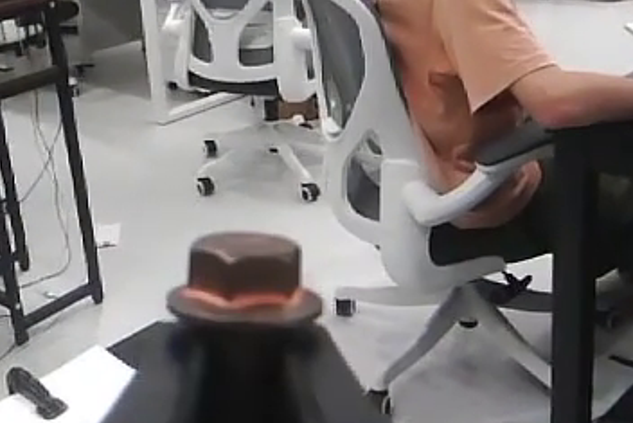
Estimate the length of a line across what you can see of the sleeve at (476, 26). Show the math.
Actual size ≈ 11.9 cm
Edges: (445, 45), (513, 4)
Apparent size = √((513 - 445)² + (45 - 4)²) = 79 px
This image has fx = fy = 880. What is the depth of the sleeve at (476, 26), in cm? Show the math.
Depth = focal length × actual size / apparent size = 880 × 11.9 / 79 = 132.6 cm
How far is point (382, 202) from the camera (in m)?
1.71
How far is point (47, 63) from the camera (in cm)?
220.9
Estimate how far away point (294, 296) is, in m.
0.12
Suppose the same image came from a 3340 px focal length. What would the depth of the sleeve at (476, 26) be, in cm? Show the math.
Depth = focal length × actual size / apparent size = 3340 × 11.9 / 79 = 503.1 cm
